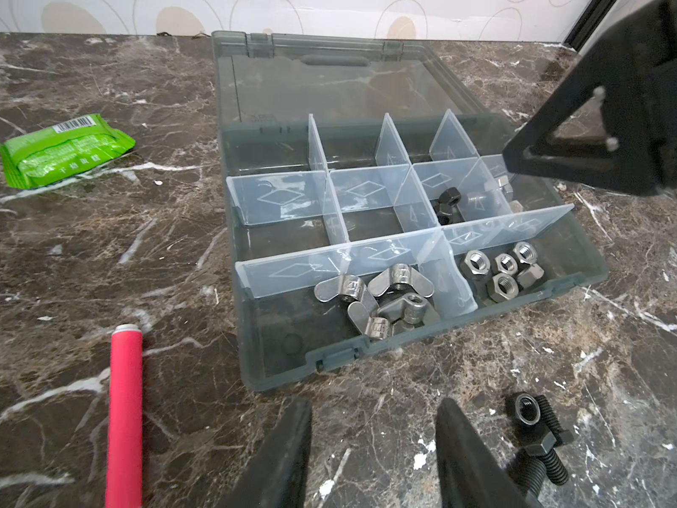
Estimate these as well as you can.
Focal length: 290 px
From the camera's view, to catch the small black nut at <450, 196> before it topples sideways into the green packet at <44, 155>, put the support on its right or left side?
=> Left
If I put my fingers on the right side of the green packet at <44, 155>, from the camera's view, are they between the green packet at <44, 155> and the small black nut at <450, 196>?
=> Yes
